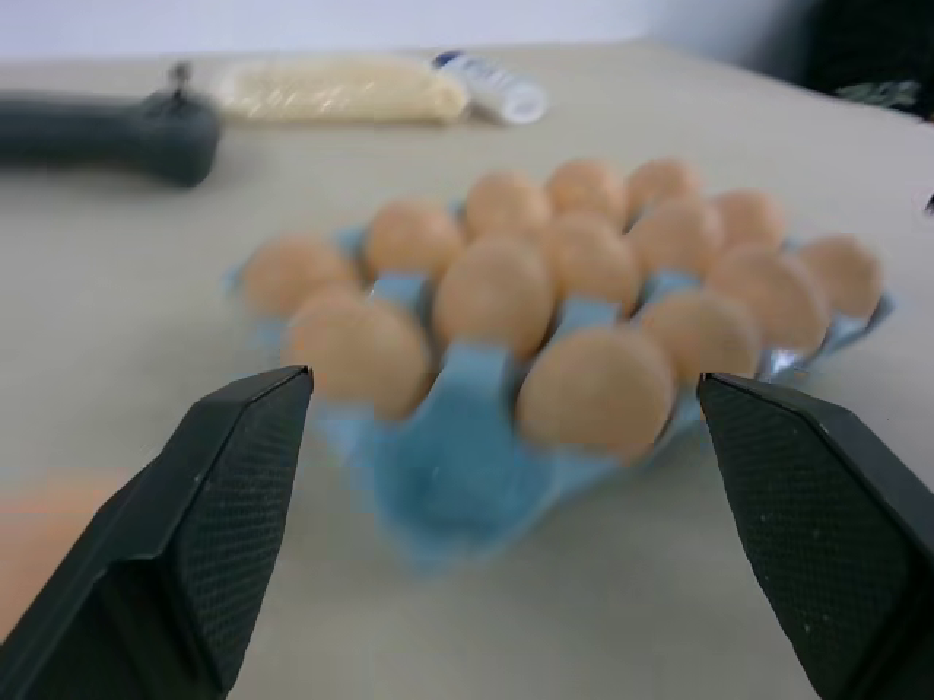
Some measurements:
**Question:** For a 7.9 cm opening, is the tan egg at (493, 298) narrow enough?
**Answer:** Yes

